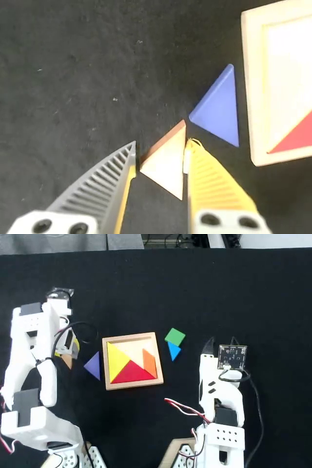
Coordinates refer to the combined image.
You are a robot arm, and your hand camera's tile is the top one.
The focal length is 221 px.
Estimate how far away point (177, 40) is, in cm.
14.2
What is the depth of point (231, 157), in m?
0.18
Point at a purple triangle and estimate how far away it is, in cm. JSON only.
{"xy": [219, 111], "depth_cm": 16.0}
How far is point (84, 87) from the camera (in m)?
0.15
